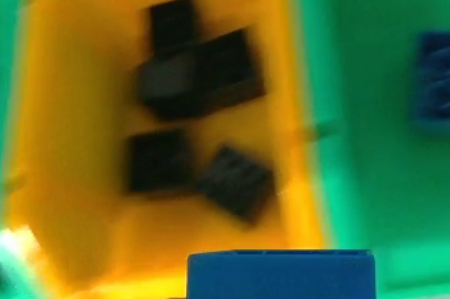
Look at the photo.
### Can I get the width of the small black studded plastic brick at (236, 181)? Use a full sentence.
In reality, the small black studded plastic brick at (236, 181) is 3 centimeters wide.

### camera to the small black studded plastic brick at (236, 181) distance pls
Use a full sentence.
The small black studded plastic brick at (236, 181) is at a depth of 24 centimeters.

